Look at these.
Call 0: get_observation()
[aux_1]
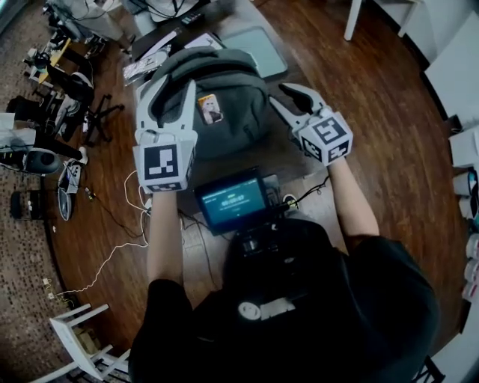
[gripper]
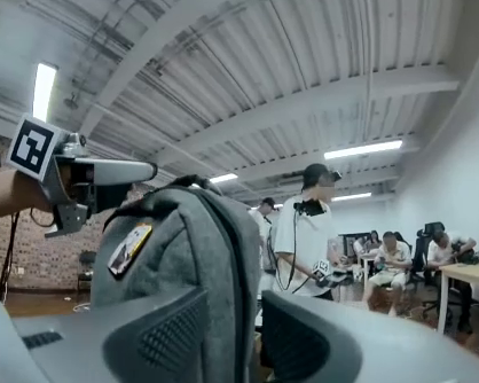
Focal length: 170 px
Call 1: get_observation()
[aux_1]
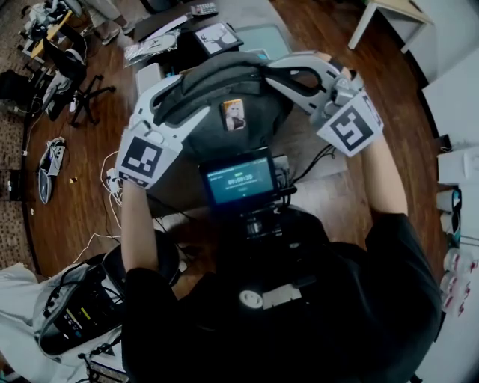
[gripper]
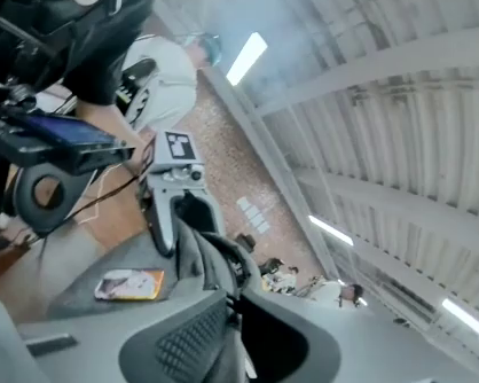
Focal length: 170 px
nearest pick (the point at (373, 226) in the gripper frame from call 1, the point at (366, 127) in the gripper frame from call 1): point at (366, 127) in the gripper frame from call 1
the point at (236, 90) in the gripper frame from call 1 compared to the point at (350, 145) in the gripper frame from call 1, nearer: point at (350, 145) in the gripper frame from call 1
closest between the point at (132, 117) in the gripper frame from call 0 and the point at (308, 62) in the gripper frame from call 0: point at (308, 62) in the gripper frame from call 0
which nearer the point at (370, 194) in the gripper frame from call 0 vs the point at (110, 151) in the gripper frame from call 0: point at (110, 151) in the gripper frame from call 0
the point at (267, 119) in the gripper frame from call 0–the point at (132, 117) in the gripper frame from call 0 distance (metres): 2.14
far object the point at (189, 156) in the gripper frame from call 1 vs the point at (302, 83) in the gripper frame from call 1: point at (302, 83) in the gripper frame from call 1
